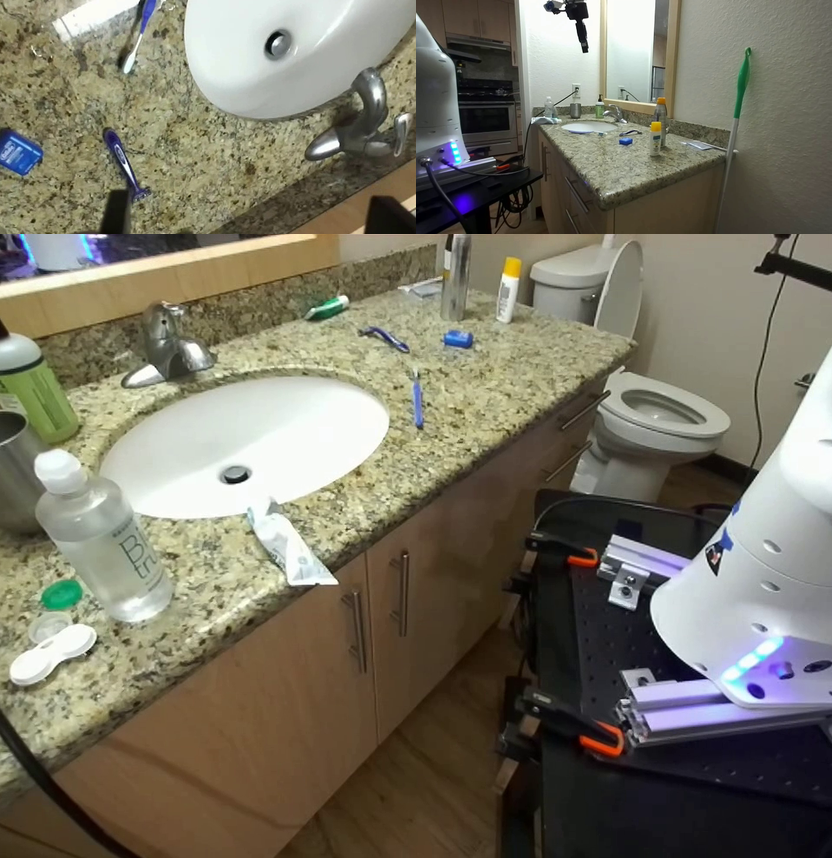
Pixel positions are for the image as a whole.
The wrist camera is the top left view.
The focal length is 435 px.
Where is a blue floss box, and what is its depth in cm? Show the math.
Pixel: (15, 151)
Edges: (5, 168), (23, 136)
Size in the image = √((23 − 5)² + (168 − 136)²) = 37 px
Physical size ≈ 4.2 cm
Distance from the camera = focal length × physical size / size in the image = 435 × 4.2 / 37 = 49.4 cm
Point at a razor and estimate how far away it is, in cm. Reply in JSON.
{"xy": [125, 162], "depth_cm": 57.2}
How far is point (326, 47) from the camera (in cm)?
63.5
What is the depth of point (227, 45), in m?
0.562
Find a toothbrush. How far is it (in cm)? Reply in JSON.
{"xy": [151, 1], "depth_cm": 48.9}
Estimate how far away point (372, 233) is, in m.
0.157
